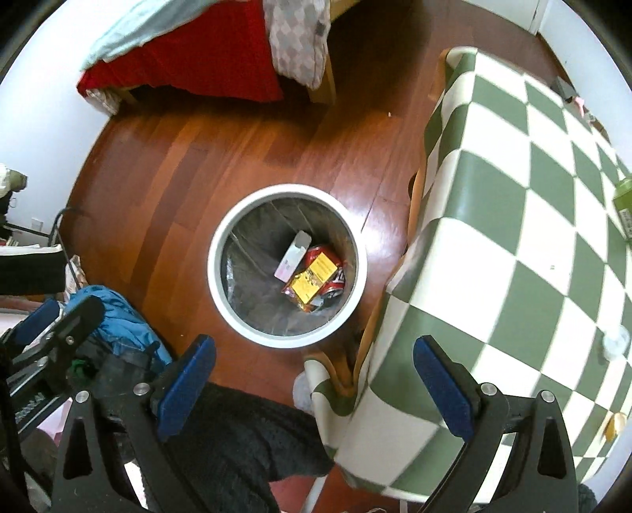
Q: What is the depth value of the red can at 334,272? No need to be exact.
A: approx. 0.49 meters
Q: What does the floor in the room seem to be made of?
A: The floor seems to be made of wood.
Q: If I'm looking through this camera, how far away is the yellow box at 314,276? No need to be exact.
A: approx. 0.51 meters
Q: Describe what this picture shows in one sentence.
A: Seen from above, a round bin with a few pieces of packaging inside stands on a reddish-brown floor beside a table with a green and white checkered cloth, with black and blue gripper jaws in the foreground.
Q: If I'm looking through this camera, how far away is the spot at 264,237? No need to be exact.
A: approx. 0.48 meters
